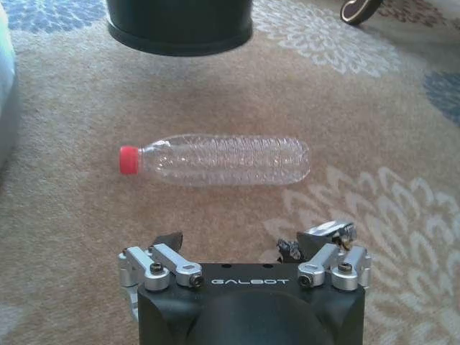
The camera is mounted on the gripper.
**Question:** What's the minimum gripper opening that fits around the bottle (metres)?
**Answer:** 0.059 m

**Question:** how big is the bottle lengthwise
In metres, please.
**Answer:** 0.224 m

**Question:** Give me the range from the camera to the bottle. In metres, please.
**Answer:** 0.324 m

